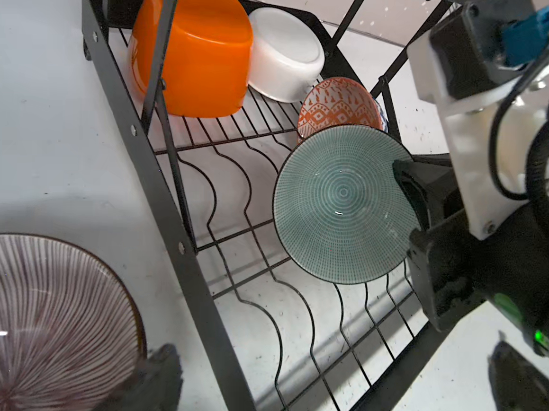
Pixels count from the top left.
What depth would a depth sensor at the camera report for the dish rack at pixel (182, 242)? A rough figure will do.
The camera is 9 in from the dish rack at pixel (182, 242).
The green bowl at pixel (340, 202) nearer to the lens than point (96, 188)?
Yes.
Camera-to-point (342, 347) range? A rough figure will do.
About 12 in from the camera.
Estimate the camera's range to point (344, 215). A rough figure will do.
Roughly 10 in.
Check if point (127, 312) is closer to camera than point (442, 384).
Yes.
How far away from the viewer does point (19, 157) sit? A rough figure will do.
11 in.
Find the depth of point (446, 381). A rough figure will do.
The depth is 13 in.
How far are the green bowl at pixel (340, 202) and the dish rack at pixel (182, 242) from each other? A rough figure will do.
That's roughly 5 in.
